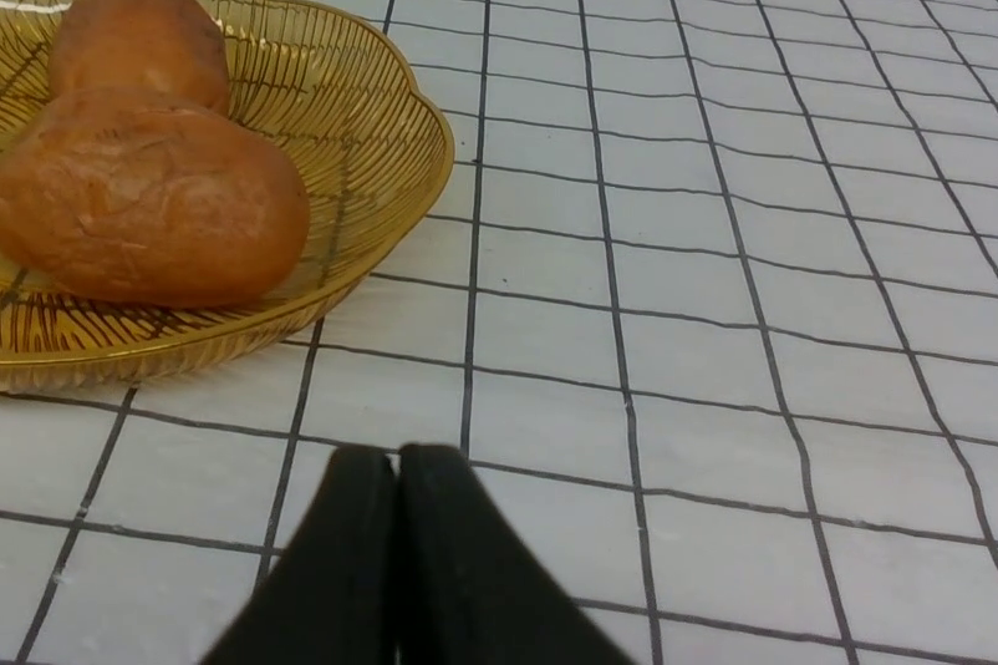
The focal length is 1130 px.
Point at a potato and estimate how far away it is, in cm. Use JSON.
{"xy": [144, 199], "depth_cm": 31.7}
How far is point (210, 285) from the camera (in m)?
0.331
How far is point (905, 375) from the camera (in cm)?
37.0
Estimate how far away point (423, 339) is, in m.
0.359
